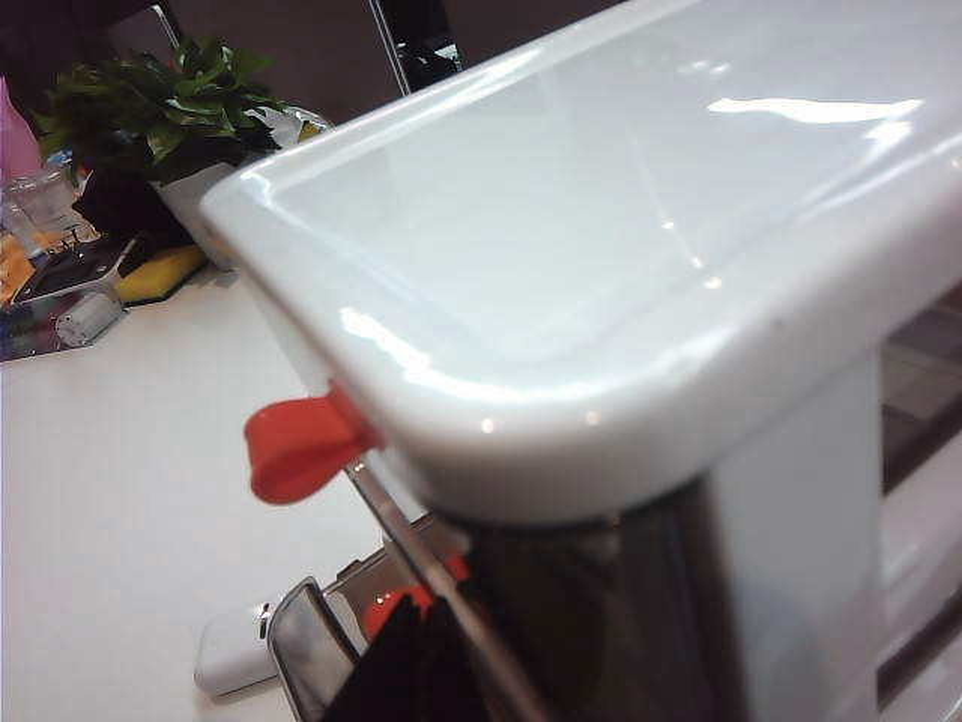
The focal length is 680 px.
how far ahead of the gripper tips is the earphone case at pixel [229, 649] along its axis
In mm, please. Reply in plain English.
Along the tool axis, the earphone case at pixel [229, 649] sits beyond the tool tip by 152 mm.

Does aligning the hand with the earphone case at pixel [229, 649] involve moving right? Write 1 for yes and 0 for no.
0

up or down, tool frame, gripper line to the earphone case at pixel [229, 649], how far
In mm, please. Reply in plain English.
On the wrist cam picture, the earphone case at pixel [229, 649] is away from where the fingers aim, vertically, by 221 mm down.

